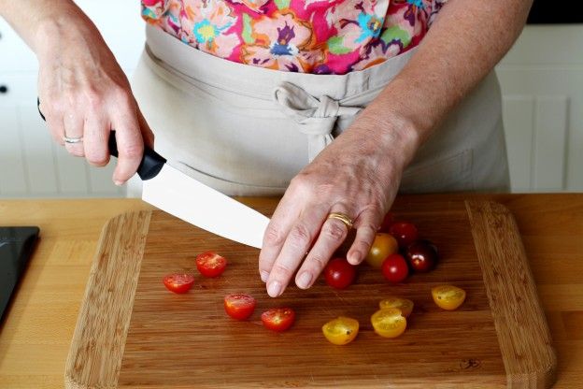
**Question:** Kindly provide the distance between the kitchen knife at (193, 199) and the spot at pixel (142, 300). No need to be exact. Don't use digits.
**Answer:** Eleven centimetres.

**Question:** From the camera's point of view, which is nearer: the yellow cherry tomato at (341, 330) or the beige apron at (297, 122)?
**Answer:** The yellow cherry tomato.

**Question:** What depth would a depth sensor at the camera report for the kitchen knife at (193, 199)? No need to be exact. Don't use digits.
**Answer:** One hundred thirty-two centimetres.

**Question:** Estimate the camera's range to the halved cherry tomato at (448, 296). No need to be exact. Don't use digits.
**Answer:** One hundred twenty-seven centimetres.

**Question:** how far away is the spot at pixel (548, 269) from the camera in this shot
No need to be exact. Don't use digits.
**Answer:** One hundred thirty-six centimetres.

